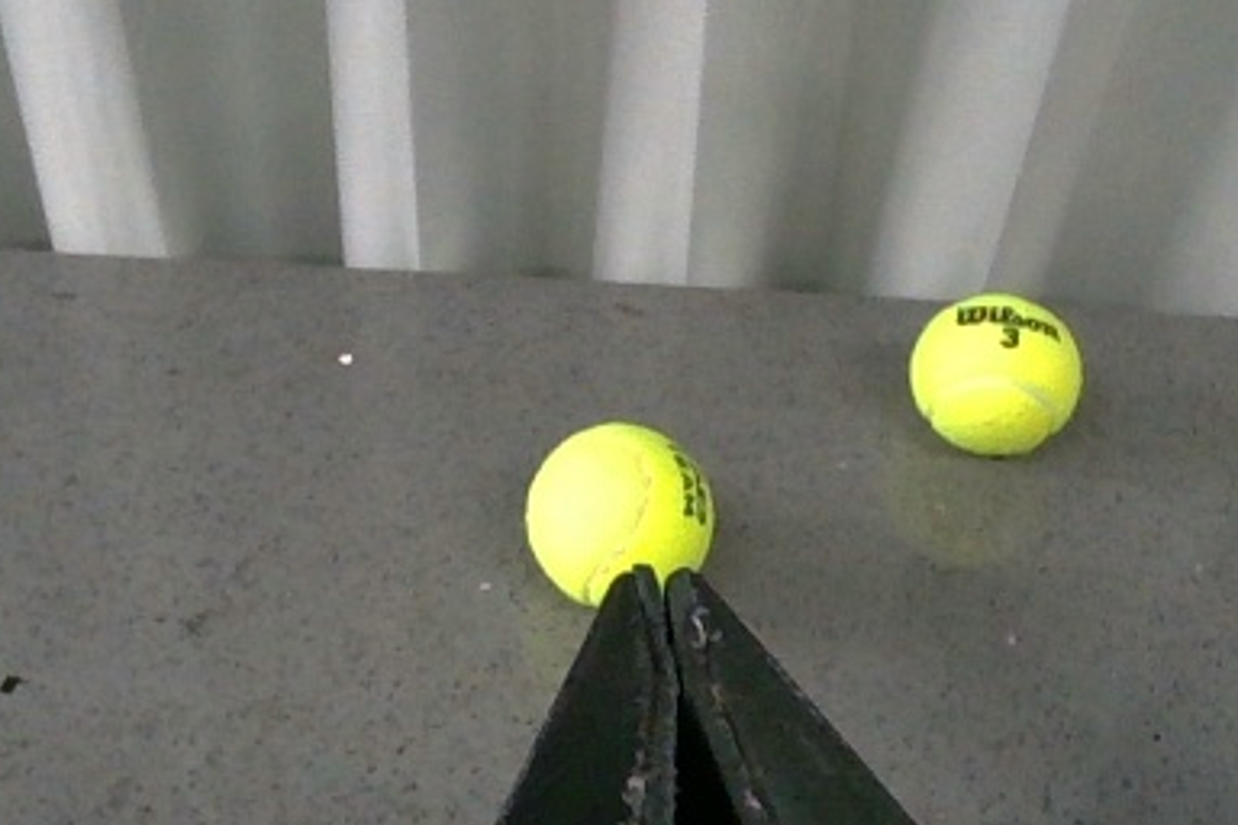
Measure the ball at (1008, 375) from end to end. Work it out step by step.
Real size ≈ 6.9 cm
Edges: (910, 375), (1081, 375)
Size in pixels = 1081 − 910 = 171 px
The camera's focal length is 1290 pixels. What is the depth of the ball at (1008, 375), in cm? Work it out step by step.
Distance from the camera = focal length × real size ÷ size in pixels = 1290 × 6.9 ÷ 171 = 52.1 cm
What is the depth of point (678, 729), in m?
0.080
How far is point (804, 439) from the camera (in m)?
0.565
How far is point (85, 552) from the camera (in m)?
0.487
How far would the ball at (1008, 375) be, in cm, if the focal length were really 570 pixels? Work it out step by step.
Distance from the camera = focal length × real size ÷ size in pixels = 570 × 6.9 ÷ 171 = 23.0 cm
